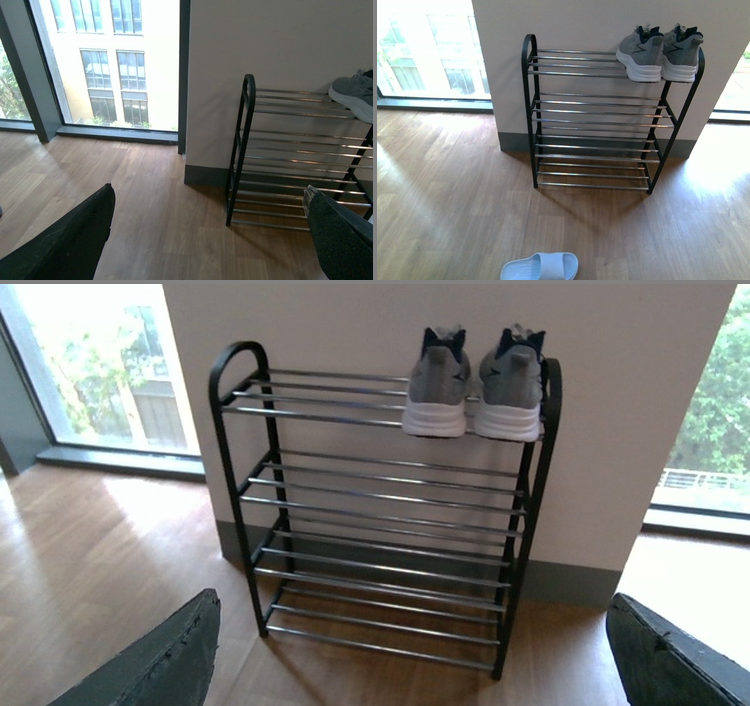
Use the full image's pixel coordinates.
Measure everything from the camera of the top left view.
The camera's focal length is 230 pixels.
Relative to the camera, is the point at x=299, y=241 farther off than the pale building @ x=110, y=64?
No
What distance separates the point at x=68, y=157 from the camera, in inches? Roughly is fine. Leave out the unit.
46
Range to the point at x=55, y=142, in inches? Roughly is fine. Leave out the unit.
51
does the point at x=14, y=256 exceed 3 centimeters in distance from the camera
Yes
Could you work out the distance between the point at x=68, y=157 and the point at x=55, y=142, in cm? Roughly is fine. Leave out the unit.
20
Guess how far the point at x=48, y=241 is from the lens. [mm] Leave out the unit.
65
